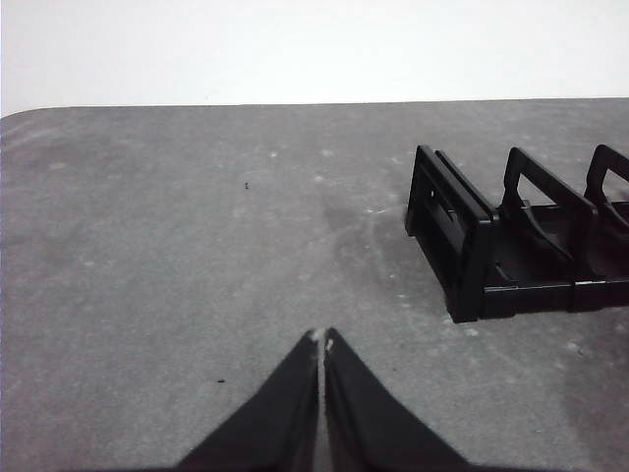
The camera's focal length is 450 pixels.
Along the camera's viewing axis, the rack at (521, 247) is 37 cm out.
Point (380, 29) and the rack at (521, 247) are 45 cm apart.
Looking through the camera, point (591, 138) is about 59 cm away.
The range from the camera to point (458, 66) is 71 cm.
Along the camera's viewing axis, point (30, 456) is 22 cm out.
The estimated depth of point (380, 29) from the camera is 67 cm.
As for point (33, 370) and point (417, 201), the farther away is point (417, 201).
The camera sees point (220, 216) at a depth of 41 cm.
